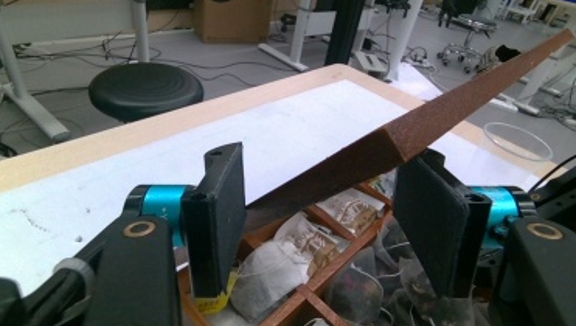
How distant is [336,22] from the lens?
4.700ft

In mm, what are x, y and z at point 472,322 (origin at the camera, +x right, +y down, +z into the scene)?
(120, 104, 216)

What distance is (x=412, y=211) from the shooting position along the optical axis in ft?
0.32

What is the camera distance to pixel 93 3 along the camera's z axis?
4.929ft

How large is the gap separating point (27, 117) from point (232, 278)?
64.53 inches

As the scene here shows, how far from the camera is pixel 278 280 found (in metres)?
0.22

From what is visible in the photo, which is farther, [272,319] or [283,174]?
[283,174]

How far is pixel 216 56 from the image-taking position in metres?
2.25

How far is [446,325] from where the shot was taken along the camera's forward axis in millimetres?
216

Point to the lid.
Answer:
(427, 126)

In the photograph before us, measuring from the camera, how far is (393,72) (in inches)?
90.32

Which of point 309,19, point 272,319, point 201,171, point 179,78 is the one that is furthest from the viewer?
point 309,19

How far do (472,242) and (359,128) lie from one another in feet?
1.47

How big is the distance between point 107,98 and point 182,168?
65.6 centimetres

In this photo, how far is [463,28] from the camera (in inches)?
145.79

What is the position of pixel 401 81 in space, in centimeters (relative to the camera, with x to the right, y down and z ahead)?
(78.8, -56.7, 234.0)

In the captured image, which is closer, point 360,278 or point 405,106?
point 360,278

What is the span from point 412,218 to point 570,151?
104.25 inches
